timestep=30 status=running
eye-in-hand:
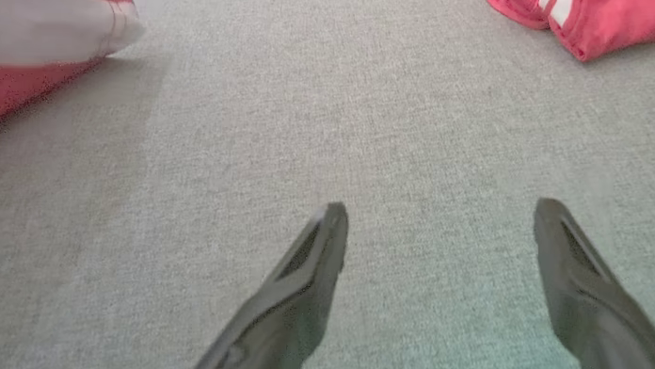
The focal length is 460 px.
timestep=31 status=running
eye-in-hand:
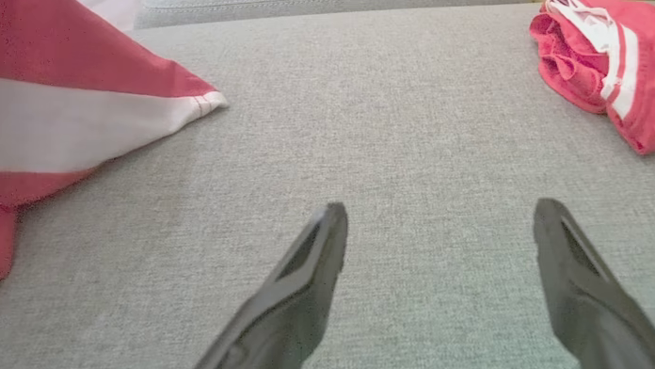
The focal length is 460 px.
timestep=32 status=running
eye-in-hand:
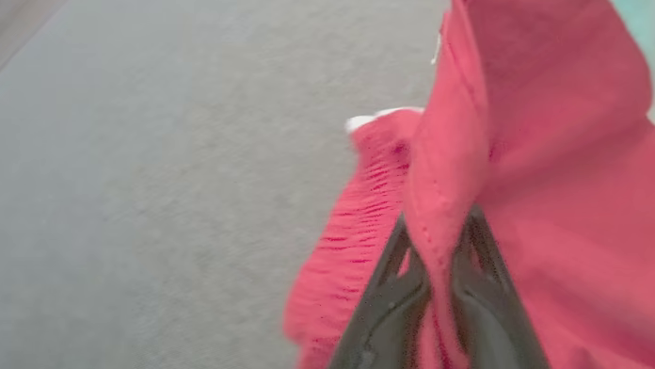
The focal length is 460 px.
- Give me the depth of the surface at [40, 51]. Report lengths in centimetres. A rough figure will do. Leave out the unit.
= 46
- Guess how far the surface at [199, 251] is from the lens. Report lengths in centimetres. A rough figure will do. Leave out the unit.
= 25
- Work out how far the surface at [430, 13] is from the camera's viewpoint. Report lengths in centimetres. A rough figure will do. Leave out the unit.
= 25
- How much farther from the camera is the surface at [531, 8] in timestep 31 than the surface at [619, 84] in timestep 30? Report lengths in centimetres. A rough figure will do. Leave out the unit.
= 19
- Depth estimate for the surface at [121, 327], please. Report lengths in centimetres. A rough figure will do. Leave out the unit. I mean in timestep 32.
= 25
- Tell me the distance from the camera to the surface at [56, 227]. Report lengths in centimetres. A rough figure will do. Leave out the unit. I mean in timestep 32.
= 32
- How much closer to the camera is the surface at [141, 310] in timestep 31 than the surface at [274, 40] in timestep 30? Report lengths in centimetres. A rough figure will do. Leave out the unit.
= 9
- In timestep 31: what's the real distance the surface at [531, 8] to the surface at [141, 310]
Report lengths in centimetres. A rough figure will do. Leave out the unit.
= 38
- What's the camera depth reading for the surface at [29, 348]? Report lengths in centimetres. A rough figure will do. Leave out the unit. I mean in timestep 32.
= 29
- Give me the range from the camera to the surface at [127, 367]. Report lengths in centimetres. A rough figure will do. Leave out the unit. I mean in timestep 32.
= 24
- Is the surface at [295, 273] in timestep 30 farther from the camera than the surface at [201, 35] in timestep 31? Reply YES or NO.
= NO
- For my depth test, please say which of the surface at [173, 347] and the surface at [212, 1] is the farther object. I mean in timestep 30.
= surface at [212, 1]
